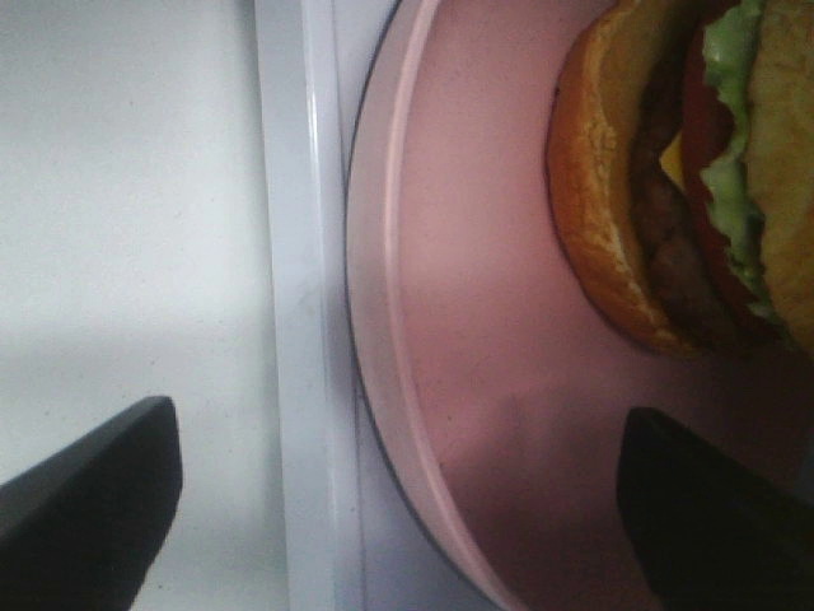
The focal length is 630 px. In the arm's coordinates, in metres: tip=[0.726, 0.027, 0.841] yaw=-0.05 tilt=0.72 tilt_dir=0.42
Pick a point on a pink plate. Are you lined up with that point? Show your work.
Pink plate: at (501, 387)
Where the gripper would land if lowered straight down: (330, 416)
Offset right in the picture ~ 0.052 m
Offset up in the picture ~ 0.000 m
Picture right, in the arm's axes = (cos(yaw), sin(yaw)) = (cos(-0.05), sin(-0.05)) = (0.999, -0.050)
Picture up, in the arm's axes = (-sin(yaw), cos(yaw)) = (0.050, 0.999)
Move = offset right * picture right + offset up * picture up = 0.052 * (0.999, -0.050) + 0.000 * (0.050, 0.999) = (0.052, -0.003) m
Target = tip + move = (0.726, 0.027) + (0.052, -0.003) = (0.778, 0.024) m
Distance to move = sqrt(0.052**2 + (-0.003)**2) = 0.052 m
Lined up (within 0.02 m)? 0.052 >= 0.02, so no
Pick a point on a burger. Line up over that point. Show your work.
Burger: at (679, 155)
Where the gripper would land if lowered straight down: (330, 416)
Offset right in the picture ~ 0.074 m
Offset up in the picture ~ 0.060 m
Picture right, in the arm's axes = (cos(yaw), sin(yaw)) = (cos(-0.05), sin(-0.05)) = (0.999, -0.050)
Picture up, in the arm's axes = (-sin(yaw), cos(yaw)) = (0.050, 0.999)
Move = offset right * picture right + offset up * picture up = 0.074 * (0.999, -0.050) + 0.060 * (0.050, 0.999) = (0.077, 0.056) m
Target = tip + move = (0.726, 0.027) + (0.077, 0.056) = (0.803, 0.083) m
Distance to move = sqrt(0.077**2 + 0.056**2) = 0.095 m
Already lined up (within 0.02 m)? 0.095 >= 0.02, so no
